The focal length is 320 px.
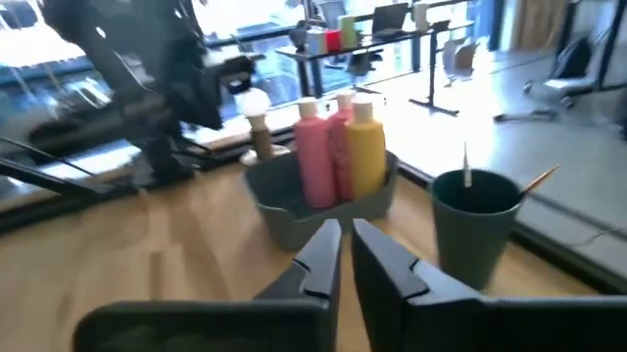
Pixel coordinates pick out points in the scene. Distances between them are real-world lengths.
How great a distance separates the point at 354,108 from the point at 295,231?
0.550 feet

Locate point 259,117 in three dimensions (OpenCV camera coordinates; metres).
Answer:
(-0.114, -0.109, 0.599)

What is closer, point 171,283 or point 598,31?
point 171,283

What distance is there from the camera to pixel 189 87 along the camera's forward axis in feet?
1.338

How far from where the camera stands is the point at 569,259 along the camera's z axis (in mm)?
322

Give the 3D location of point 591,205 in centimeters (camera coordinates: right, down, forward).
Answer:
(142.9, 16.0, 165.1)

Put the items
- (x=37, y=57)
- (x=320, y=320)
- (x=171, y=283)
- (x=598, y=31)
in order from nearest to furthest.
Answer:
1. (x=320, y=320)
2. (x=171, y=283)
3. (x=37, y=57)
4. (x=598, y=31)

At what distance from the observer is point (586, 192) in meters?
1.759

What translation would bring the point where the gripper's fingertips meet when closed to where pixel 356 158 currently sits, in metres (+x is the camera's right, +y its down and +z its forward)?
(0.037, -0.040, 0.303)

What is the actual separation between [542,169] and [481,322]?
2.413 m

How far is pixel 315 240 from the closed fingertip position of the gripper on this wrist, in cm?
2.6

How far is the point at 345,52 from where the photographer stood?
2.268m

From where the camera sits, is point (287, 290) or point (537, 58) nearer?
point (287, 290)

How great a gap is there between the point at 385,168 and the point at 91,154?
81.4cm

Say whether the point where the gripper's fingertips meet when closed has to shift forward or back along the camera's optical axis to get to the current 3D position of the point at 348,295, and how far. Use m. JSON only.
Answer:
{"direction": "forward", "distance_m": 0.232}

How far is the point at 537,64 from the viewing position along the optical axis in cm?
411.5

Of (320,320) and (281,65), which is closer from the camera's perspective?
(320,320)

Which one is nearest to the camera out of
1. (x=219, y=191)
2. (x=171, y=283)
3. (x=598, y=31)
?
(x=171, y=283)

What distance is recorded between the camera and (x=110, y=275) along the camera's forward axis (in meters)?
0.419

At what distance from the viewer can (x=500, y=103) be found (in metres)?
3.046

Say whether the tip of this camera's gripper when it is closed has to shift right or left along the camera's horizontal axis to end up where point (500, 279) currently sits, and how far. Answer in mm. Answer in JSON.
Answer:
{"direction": "right", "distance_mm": 180}

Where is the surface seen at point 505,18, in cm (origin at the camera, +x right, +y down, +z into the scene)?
(275.7, -234.9, 466.8)

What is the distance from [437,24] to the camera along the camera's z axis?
2.611m

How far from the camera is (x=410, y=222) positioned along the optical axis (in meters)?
0.433

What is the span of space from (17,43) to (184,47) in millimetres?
3345

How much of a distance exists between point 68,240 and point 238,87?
0.373 metres

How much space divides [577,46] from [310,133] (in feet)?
11.535
